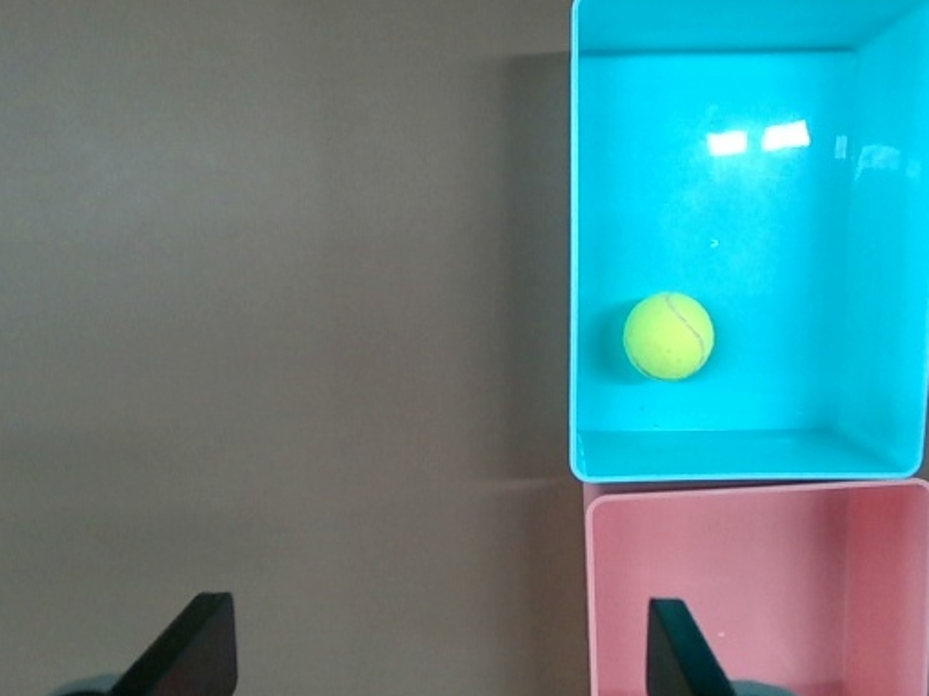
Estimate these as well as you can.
(1) With depth held fixed, what translation aligns the gripper with the tennis ball at [668, 337]? Answer in centimeters.
Solution: Shift 13.8 cm right and 3.6 cm up.
(2) Estimate how much forward motion is left before the fingertips come level with the tennis ball at [668, 337]. Answer in centimeters.
Solution: I'd say 34.3 cm.
